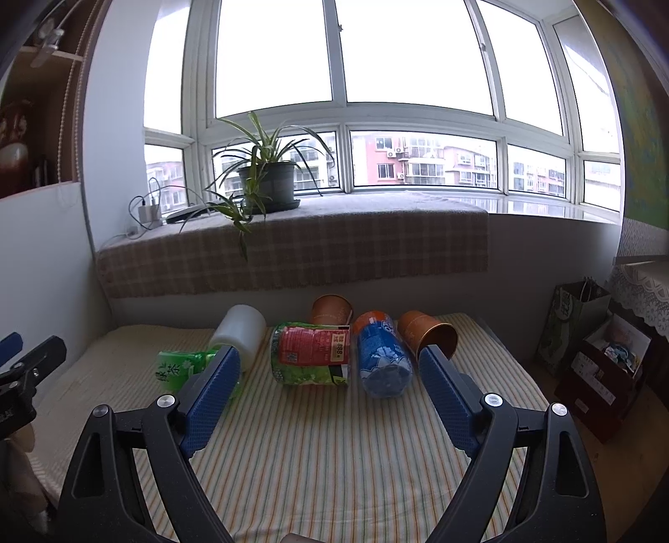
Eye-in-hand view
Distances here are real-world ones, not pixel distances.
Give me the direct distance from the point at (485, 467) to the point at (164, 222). 92.8 centimeters.
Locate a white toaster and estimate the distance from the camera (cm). White toaster not found.
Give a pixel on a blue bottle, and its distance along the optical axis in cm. (383, 361), 27.5 centimeters
